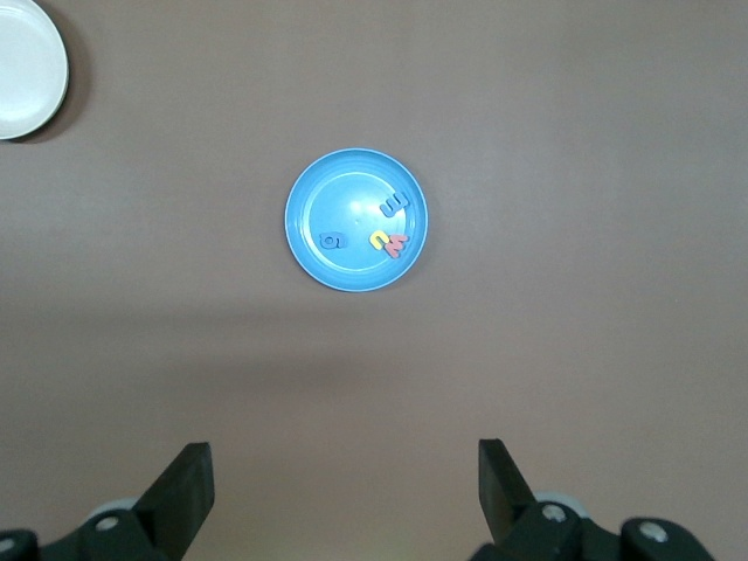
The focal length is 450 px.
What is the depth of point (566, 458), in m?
0.685
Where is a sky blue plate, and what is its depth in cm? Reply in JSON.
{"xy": [357, 217], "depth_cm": 64.4}
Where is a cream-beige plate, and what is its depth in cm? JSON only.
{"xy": [29, 69], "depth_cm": 61.4}
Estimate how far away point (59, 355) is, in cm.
66.3
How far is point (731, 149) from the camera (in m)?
0.644
